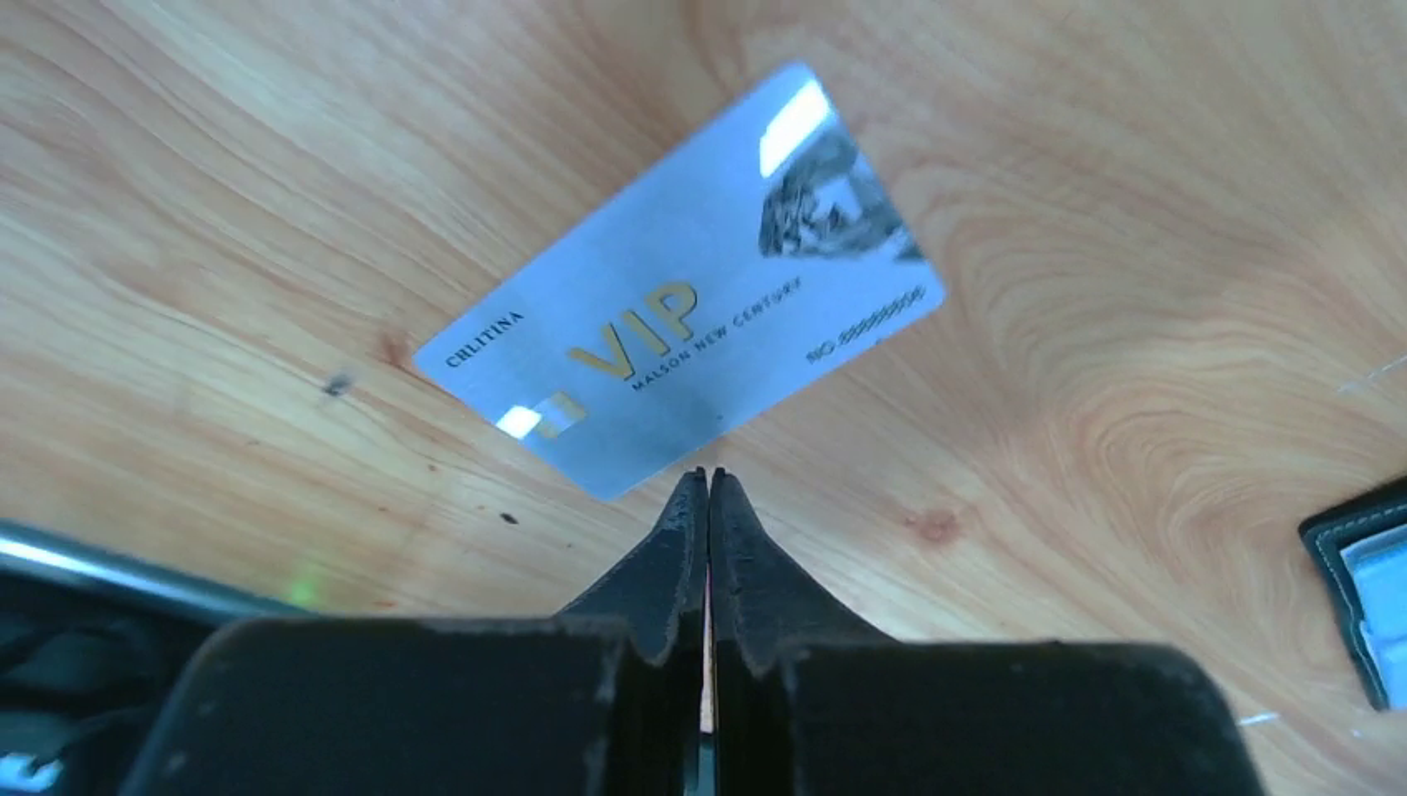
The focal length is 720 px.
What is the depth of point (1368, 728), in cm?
30.3
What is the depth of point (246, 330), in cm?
12.3
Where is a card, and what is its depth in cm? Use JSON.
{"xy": [745, 269], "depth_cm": 12.6}
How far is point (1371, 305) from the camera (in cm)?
14.6
